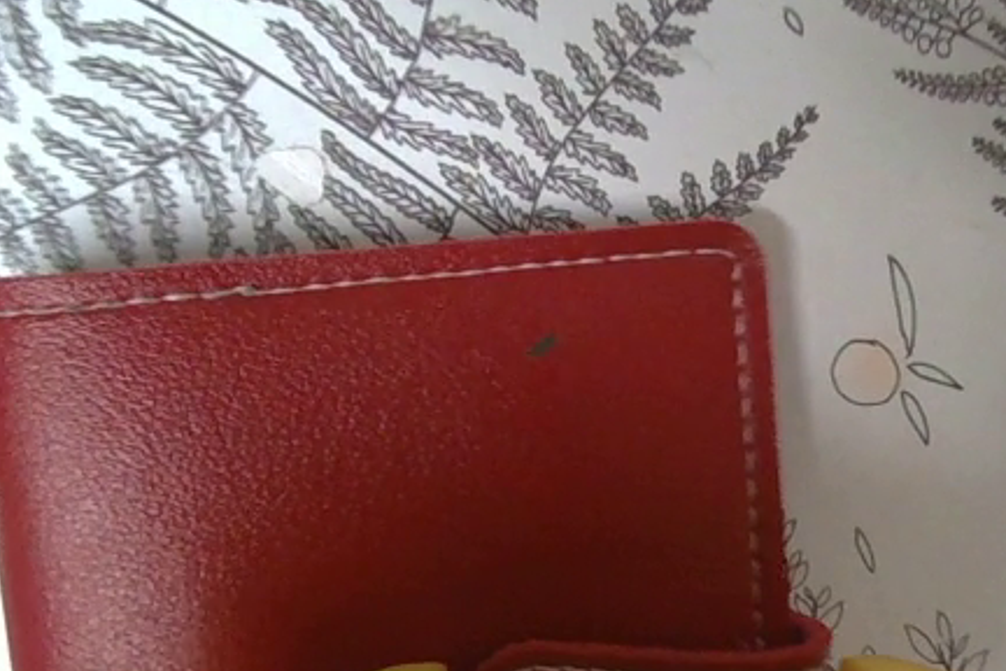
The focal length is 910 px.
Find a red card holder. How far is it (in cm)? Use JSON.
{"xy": [289, 474], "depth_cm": 8.9}
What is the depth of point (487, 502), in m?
0.09
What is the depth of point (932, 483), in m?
0.11
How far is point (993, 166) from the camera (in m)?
0.11
